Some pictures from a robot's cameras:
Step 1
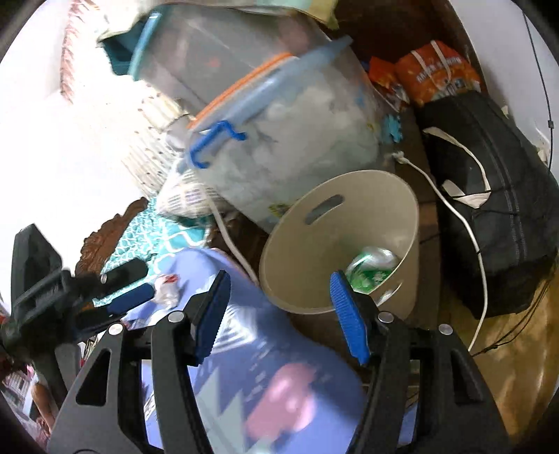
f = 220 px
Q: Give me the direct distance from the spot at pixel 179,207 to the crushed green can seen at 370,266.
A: ~55.7 centimetres
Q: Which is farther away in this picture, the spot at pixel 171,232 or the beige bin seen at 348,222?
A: The more distant is the spot at pixel 171,232.
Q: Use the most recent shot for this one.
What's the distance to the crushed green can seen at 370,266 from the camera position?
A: It's roughly 33.1 centimetres from the lens.
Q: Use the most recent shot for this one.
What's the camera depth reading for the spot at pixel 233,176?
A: It's 46.2 centimetres away.
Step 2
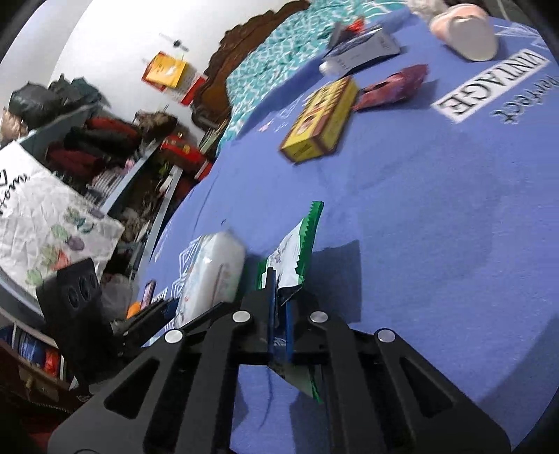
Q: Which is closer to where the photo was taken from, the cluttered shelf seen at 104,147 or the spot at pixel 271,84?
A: The spot at pixel 271,84 sits closer.
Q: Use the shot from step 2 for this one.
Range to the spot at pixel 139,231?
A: Roughly 125.0 centimetres.
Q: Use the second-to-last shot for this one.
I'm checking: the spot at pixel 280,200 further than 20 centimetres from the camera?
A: Yes
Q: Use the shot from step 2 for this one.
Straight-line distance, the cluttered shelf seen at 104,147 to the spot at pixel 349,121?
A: 187.8 centimetres
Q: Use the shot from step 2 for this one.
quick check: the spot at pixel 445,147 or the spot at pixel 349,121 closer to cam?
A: The spot at pixel 445,147 is nearer.
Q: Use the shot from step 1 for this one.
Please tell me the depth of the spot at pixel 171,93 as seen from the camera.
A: 39.7 centimetres from the camera.
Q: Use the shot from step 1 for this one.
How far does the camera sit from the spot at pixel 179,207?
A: Close to 61.9 centimetres.
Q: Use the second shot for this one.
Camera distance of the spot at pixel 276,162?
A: Estimated at 27.1 centimetres.
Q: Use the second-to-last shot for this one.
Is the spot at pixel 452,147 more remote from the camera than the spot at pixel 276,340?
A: Yes
